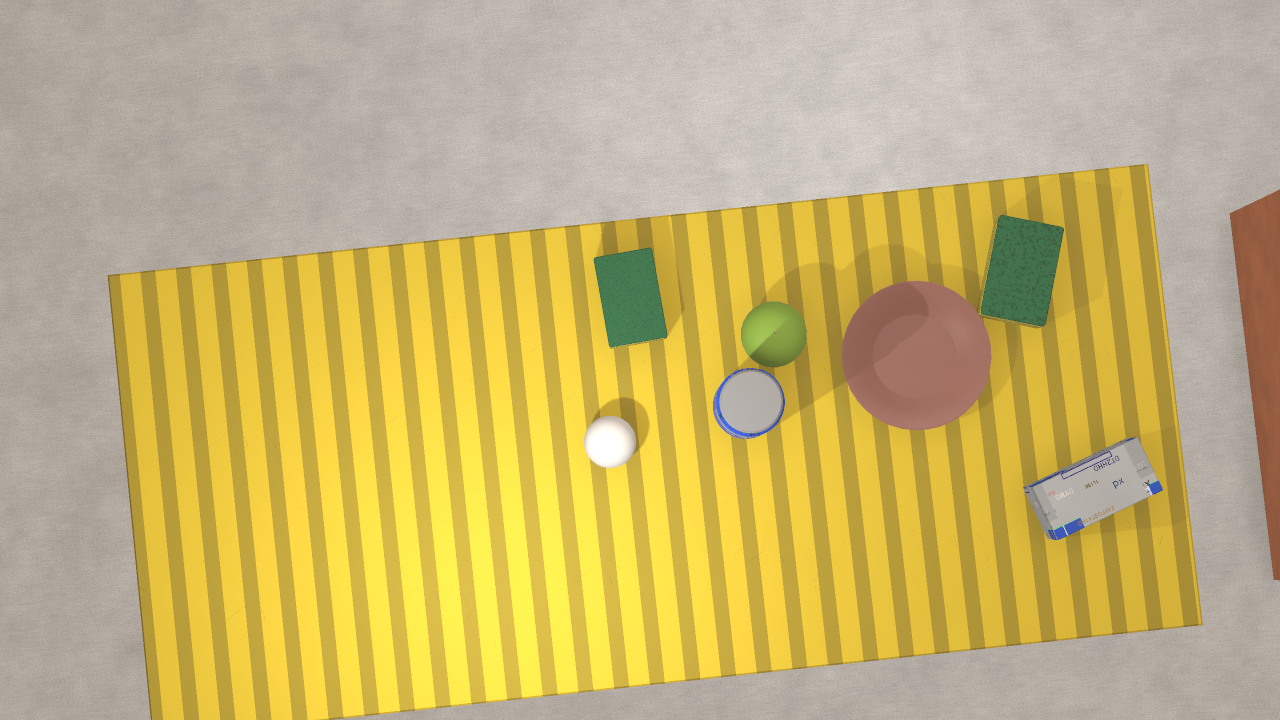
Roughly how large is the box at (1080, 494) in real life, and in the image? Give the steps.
Physical size: about 13.3 cm
Edges: (1036, 515), (1149, 462)
Size in the image = sqrt((1149 - 1036)^2 + (515 - 462)^2) = 125 px
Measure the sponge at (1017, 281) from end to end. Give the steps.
Physical size: about 11.3 cm
Edges: (1010, 322), (1030, 220)
Size in the image = sqrt((1030 - 1010)^2 + (322 - 220)^2) = 104 px
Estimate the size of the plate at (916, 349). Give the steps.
Physical size: about 16.1 cm
Edges: (916, 281), (916, 429)
Size in the image = 429 - 281 = 148 px
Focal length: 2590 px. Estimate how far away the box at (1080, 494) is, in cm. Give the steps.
Distance = focal length * physical size / size in the image = 2590 * 13.3 / 125 = 275.6 cm
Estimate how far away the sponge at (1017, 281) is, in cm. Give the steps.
Distance = focal length * physical size / size in the image = 2590 * 11.3 / 104 = 281.4 cm
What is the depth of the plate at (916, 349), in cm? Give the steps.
Distance = focal length * physical size / size in the image = 2590 * 16.1 / 148 = 281.8 cm
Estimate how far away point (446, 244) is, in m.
2.85
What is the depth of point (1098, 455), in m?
2.77
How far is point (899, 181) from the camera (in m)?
3.73
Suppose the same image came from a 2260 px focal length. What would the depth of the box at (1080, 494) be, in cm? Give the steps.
Distance = focal length * physical size / size in the image = 2260 * 13.3 / 125 = 240.5 cm
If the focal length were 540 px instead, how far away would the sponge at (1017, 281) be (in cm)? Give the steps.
Distance = focal length * physical size / size in the image = 540 * 11.3 / 104 = 58.7 cm
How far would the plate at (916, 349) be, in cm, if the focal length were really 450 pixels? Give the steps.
Distance = focal length * physical size / size in the image = 450 * 16.1 / 148 = 49.0 cm
